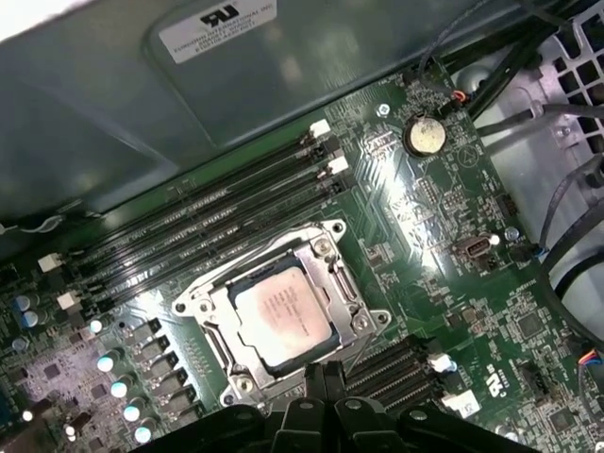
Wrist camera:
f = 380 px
Of the spot at pixel column 166, row 109 and the cpu seen at column 283, row 315, which lies nearer to the camera?
Answer: The spot at pixel column 166, row 109
Could you estimate how far the socket seen at column 352, row 283 is from the camera? No need to be exact.
Answer: 20 cm
Need to know if the spot at pixel column 227, row 193 is further from the camera than the spot at pixel column 143, row 131.
Answer: Yes
Work out how far the spot at pixel column 371, row 83 is from the camera's viewpoint. No need to be exact.
Answer: 21 cm
I want to know how far the spot at pixel column 368, row 140 is from the camera. No need to be exact.
Answer: 21 cm
Please determine how far apart the cpu seen at column 283, row 315 and the socket seen at column 352, row 283 are. No need to be exact.
Answer: 4 cm
Give the depth of the spot at pixel column 148, row 217 relative to the camera. No need to be exact.
Answer: 20 cm
Along the viewing direction, how far away is the spot at pixel column 106, row 209? No need to be exact.
Answer: 20 cm
